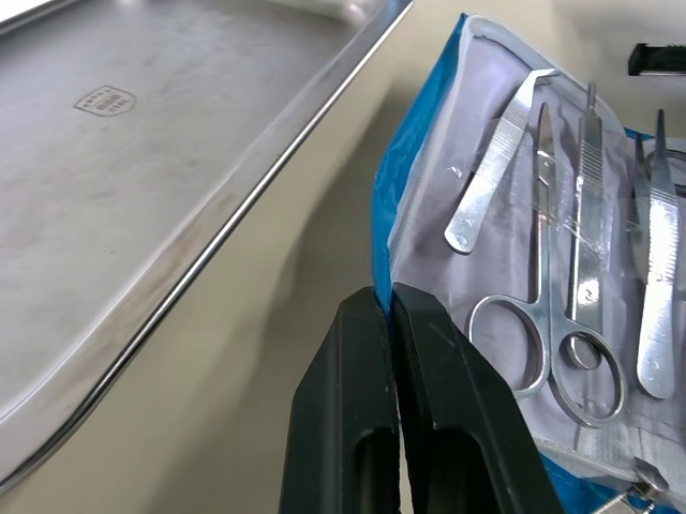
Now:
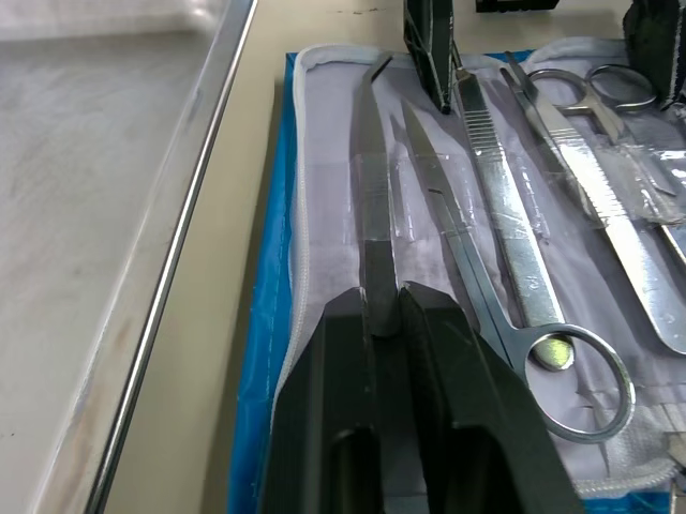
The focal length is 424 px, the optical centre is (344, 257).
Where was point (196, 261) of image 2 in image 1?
[288, 186]
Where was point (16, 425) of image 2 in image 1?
[114, 249]
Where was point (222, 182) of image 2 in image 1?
[328, 137]
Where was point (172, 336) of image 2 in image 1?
[250, 231]
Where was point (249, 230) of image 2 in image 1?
[338, 179]
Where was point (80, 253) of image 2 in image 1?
[200, 150]
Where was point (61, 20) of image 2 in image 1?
out of view
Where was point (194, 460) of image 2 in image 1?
[236, 321]
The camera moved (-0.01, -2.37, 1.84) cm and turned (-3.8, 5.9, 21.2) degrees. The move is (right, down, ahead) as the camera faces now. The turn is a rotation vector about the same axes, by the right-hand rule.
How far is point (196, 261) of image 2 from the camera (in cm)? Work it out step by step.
In image 1: (288, 186)
Lens distortion: small
Corrected for the turn = (288, 186) rotated by (3.8, -5.9, -21.2) degrees = (215, 190)
Parallax in y = 190 - 261 = -71 px
Pixels from centre = 190 - 257 = -67 px
Depth = (focal length * move down - pixels from centre * move ahead) / parallax = (424 * (-2.37) - (-67) * 1.84) / (-71) = (-1004.88 - (-123.28)) / (-71) = -881.6 / (-71) = 12.4 cm
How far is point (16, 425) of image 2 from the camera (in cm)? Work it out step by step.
In image 1: (114, 249)
Lens distortion: small
Corrected for the turn = (114, 249) rotated by (3.8, -5.9, -21.2) degrees = (64, 317)
Parallax in y = 317 - 425 = -108 px
Pixels from centre = 317 - 257 = 60 px
Depth = (focal length * move down - pixels from centre * move ahead) / parallax = (424 * (-2.37) - 60 * 1.84) / (-108) = (-1004.88 - 110.4) / (-108) = -1115.28 / (-108) = 10.3 cm
